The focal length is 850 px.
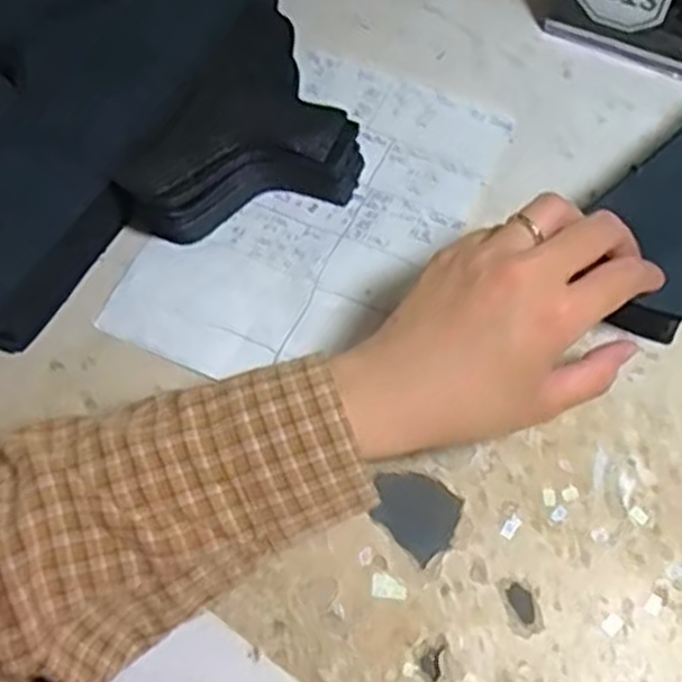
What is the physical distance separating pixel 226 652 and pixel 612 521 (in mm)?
174

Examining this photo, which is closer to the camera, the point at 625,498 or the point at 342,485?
the point at 342,485

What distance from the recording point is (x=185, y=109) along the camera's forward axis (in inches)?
16.97

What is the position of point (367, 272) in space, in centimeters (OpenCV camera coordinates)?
(1.4, -3.6, 42.9)

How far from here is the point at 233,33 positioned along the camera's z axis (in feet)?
1.49

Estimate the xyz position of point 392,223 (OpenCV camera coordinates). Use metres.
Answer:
(0.027, -0.063, 0.443)

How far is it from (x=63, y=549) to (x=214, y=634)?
78 millimetres

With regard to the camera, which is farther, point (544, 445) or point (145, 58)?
point (145, 58)

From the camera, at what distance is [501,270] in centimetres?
32.4

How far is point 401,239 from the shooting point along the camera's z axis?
437mm

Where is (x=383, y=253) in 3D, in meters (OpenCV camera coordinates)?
(0.022, -0.046, 0.434)

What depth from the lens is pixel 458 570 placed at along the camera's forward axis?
1.210 ft

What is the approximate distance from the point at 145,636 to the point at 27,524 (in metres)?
0.07

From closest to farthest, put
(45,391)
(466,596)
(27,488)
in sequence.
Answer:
(27,488)
(466,596)
(45,391)

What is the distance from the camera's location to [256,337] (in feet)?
1.37

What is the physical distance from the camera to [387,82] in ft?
1.60

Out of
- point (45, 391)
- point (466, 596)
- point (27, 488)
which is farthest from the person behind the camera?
point (45, 391)

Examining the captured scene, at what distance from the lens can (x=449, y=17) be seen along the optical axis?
19.96 inches

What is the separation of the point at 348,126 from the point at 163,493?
0.21m

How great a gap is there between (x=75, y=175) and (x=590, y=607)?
0.31 m

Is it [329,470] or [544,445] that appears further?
[544,445]

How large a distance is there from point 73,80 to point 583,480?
32.2cm

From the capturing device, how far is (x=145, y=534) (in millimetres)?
320
